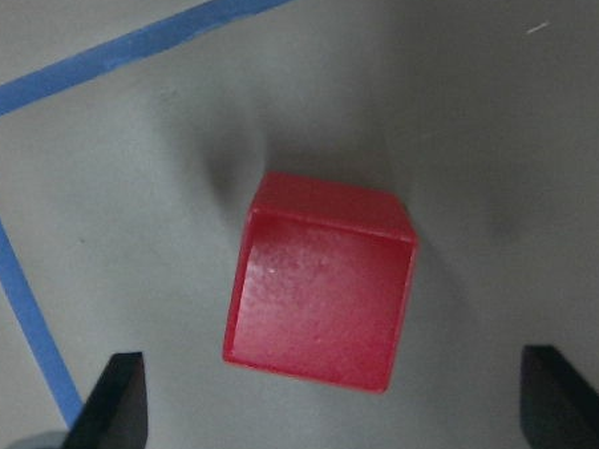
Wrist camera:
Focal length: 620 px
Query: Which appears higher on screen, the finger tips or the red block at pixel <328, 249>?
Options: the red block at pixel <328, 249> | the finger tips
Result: the red block at pixel <328, 249>
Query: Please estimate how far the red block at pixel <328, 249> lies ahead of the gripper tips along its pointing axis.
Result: 12 millimeters
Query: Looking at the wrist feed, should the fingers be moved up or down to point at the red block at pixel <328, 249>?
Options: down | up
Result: up
